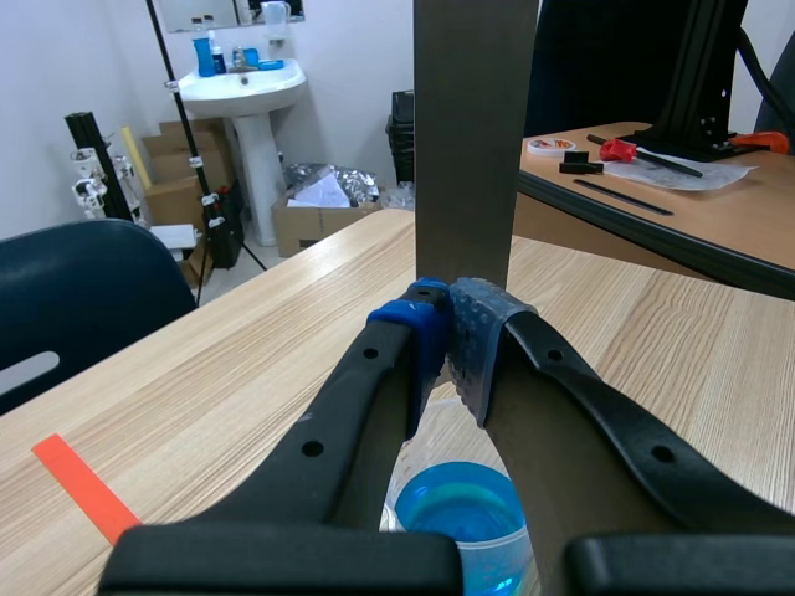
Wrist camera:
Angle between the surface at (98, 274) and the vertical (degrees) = 23
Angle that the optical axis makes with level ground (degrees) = 34
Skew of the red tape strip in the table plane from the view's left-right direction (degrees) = 37
